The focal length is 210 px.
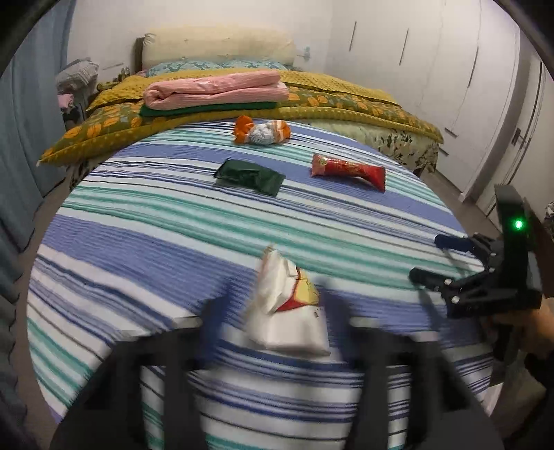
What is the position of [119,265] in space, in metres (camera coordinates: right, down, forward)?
(-0.145, 0.031, 0.155)

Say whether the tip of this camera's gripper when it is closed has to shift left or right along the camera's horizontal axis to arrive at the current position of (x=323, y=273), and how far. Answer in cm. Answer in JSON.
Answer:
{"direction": "right", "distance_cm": 4.3}

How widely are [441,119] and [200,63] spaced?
2268mm

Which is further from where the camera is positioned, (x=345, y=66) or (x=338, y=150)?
(x=345, y=66)

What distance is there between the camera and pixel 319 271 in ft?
0.61

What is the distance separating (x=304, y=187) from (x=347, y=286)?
149 mm

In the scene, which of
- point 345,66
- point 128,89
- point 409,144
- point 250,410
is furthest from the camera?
point 345,66

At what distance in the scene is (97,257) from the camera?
0.505ft

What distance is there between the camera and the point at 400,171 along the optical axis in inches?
15.24

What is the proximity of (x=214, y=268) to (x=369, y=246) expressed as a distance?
6.41 inches

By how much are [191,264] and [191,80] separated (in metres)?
0.46

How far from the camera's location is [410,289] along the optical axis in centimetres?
18.4

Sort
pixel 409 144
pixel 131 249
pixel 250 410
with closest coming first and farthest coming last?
pixel 250 410 < pixel 131 249 < pixel 409 144

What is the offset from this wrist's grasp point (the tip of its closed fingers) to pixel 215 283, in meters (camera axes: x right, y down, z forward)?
(-0.049, 0.007, 0.033)

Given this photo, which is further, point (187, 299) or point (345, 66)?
point (345, 66)

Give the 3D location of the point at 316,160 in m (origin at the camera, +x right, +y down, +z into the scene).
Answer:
(0.059, -0.104, 0.295)

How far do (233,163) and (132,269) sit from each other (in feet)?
0.58

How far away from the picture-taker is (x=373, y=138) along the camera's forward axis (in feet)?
2.26

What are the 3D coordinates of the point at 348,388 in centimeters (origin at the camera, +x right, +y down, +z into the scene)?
(5.2, 11.4, 11.6)

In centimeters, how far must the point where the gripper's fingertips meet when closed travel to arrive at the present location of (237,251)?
7.1

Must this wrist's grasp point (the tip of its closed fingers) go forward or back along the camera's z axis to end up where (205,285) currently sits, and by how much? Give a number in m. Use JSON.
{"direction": "forward", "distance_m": 0.031}

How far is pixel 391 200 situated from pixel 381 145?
0.58 m

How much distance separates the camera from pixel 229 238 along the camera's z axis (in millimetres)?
199

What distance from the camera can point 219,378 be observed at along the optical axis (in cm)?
11.3

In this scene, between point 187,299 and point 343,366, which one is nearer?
point 343,366

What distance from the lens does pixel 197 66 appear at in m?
1.32

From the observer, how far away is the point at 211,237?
196mm
